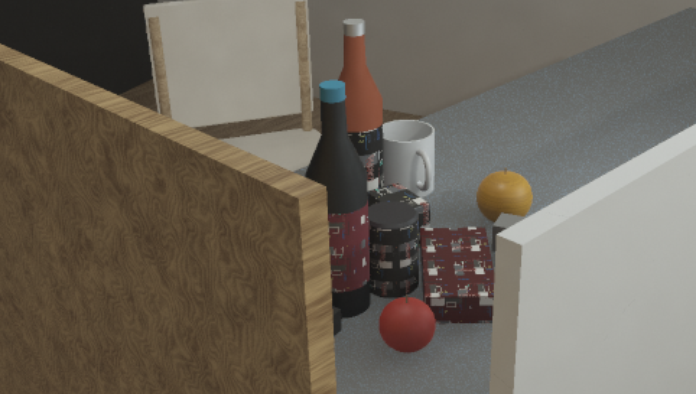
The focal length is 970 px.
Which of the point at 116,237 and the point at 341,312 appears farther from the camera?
the point at 341,312

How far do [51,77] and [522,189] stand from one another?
2.763 feet

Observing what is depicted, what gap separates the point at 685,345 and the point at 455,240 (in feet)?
1.704

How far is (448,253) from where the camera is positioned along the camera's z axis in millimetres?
1289

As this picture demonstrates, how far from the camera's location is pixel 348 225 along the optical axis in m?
1.173

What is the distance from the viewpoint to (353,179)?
1153mm

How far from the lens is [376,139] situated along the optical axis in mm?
1408

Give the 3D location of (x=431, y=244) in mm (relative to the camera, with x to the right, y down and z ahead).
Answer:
(113, 65, 1312)

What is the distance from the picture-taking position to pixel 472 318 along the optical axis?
3.960ft

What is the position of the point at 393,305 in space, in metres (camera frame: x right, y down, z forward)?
(0.054, 0.129, 1.145)

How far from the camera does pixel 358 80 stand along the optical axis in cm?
137.3

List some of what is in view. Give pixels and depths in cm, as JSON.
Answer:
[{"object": "bottle", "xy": [344, 204], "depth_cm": 115.9}, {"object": "box", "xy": [457, 274], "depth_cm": 123.9}, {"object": "can", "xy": [393, 248], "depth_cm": 123.2}, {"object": "mug", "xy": [409, 156], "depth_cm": 149.4}]

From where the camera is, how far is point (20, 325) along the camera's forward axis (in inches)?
36.72

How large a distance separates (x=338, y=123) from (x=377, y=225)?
0.158 metres

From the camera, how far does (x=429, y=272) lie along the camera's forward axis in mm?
1247

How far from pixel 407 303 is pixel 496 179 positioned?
1.126 feet
